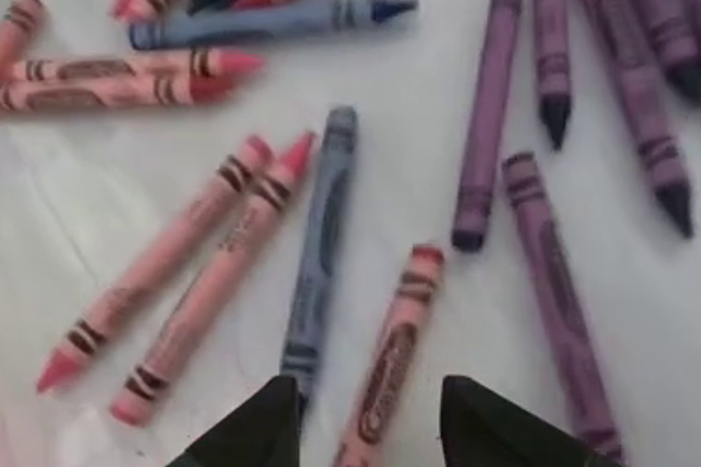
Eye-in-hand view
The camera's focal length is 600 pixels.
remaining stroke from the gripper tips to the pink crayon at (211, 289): 2.1 inches
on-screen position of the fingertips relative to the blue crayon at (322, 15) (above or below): below
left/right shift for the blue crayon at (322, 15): left by 0.3 inches
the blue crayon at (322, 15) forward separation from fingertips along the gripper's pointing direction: 4.2 inches
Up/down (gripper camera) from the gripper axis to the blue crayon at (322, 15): up
